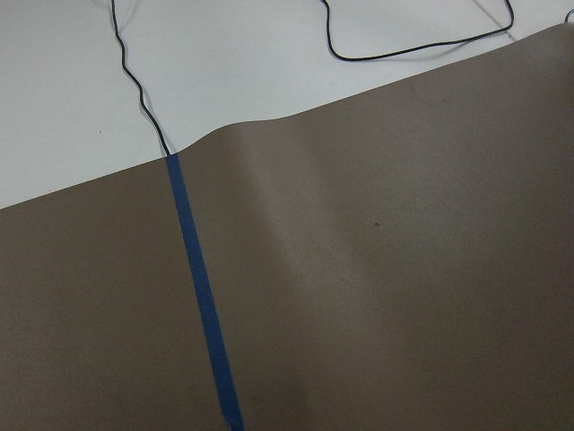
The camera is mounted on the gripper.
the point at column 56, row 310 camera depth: 0.27m
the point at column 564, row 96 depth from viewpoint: 0.32m
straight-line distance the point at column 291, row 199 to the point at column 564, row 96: 0.22m
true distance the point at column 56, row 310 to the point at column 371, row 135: 0.25m
